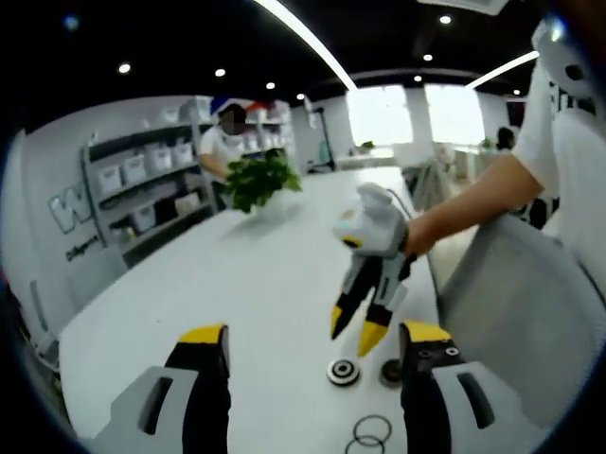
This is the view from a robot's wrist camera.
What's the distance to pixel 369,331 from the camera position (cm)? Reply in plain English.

About 20.6 centimeters from the camera.

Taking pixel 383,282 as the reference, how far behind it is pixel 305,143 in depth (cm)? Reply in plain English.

455.3 centimeters behind.

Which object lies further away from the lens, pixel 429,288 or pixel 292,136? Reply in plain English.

Pixel 292,136, it's more distant.

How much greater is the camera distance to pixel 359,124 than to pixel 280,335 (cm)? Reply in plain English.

403.5 centimeters.

